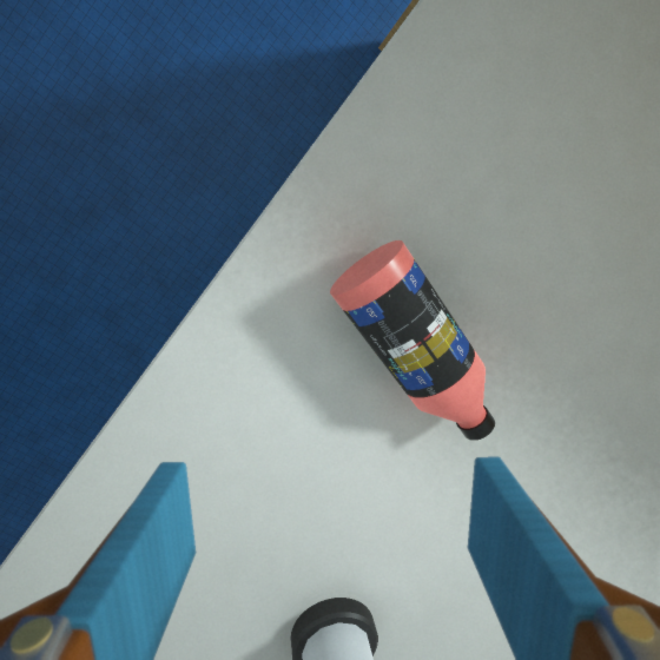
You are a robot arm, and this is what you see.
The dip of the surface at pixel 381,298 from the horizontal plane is 14 degrees.
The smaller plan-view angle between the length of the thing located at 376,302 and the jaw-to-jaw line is 54 degrees.
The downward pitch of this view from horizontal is 72 degrees.
